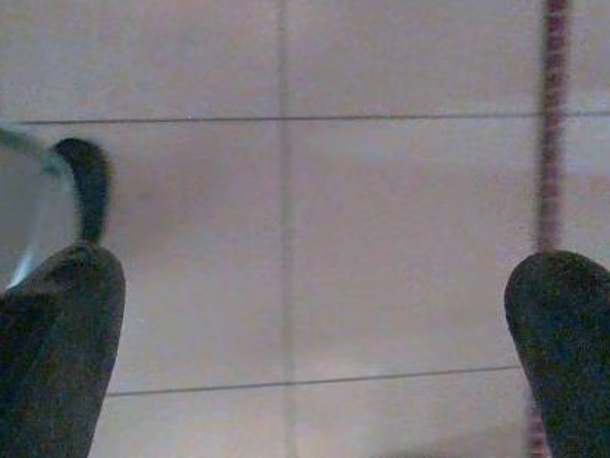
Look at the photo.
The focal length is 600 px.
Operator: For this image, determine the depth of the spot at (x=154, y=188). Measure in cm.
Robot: 60.6 centimetres.
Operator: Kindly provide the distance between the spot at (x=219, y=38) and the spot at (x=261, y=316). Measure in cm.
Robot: 29.5 centimetres.
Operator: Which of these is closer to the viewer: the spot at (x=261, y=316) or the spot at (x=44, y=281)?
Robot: The spot at (x=44, y=281).
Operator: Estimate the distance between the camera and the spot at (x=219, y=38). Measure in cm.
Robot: 59.5 centimetres.
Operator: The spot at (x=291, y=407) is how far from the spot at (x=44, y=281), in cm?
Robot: 62.3 centimetres.
